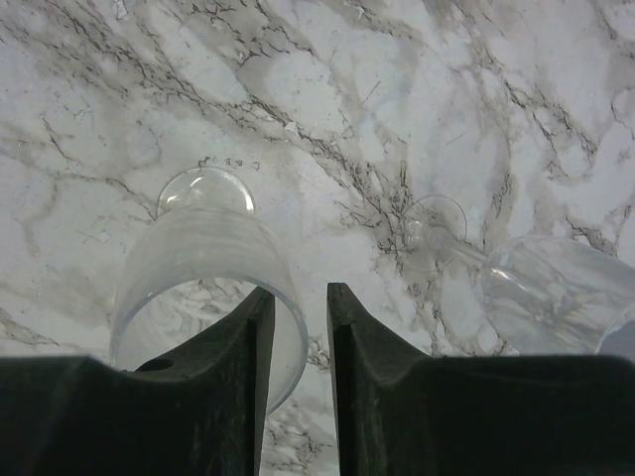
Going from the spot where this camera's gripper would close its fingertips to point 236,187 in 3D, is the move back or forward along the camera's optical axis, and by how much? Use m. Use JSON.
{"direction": "forward", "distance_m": 0.130}

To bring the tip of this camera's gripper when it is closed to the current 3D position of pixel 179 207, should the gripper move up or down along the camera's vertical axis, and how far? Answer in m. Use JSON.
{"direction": "up", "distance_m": 0.041}

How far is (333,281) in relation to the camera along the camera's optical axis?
0.324 metres

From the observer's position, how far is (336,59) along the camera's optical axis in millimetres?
271

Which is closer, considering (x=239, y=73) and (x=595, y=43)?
(x=239, y=73)

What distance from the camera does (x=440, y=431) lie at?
33 millimetres

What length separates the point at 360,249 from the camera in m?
0.322

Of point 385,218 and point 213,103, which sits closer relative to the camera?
point 213,103

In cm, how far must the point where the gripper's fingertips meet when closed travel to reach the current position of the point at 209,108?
16.5

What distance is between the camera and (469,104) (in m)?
0.311

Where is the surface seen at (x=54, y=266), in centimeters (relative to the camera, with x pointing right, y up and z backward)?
(-17.9, -1.8, -26.0)

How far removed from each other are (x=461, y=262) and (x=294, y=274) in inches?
6.15

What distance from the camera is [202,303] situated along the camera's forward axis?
0.298 meters

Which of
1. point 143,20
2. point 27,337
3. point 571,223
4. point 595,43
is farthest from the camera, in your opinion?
point 571,223

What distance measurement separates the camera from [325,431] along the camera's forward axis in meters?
0.371

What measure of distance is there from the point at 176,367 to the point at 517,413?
5.8 centimetres

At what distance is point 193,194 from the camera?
0.272m

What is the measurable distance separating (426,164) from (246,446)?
27.3 centimetres

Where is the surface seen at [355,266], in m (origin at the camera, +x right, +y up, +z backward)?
(0.030, -0.022, -0.325)

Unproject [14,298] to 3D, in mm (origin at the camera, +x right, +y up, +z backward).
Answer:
(-205, -40, -259)

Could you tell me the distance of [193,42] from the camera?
244 millimetres

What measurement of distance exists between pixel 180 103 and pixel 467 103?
21.8cm

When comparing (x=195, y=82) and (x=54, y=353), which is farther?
(x=54, y=353)

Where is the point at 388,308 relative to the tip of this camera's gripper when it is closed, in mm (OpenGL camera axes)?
(68, -43, -199)

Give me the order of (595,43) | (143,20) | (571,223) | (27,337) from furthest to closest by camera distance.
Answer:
(571,223), (595,43), (27,337), (143,20)

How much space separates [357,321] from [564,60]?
1.119ft

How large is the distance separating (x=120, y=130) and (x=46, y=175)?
0.054 meters
